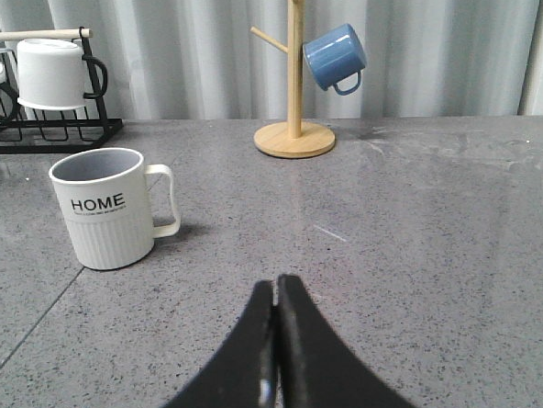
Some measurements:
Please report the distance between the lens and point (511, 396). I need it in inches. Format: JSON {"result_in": 11.6}
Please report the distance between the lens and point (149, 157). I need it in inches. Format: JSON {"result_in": 26.9}
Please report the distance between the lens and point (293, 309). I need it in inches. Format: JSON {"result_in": 3.8}
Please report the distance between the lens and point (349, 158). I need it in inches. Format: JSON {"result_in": 25.2}
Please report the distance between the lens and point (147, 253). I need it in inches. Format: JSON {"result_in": 17.9}
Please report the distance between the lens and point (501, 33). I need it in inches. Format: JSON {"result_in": 28.8}
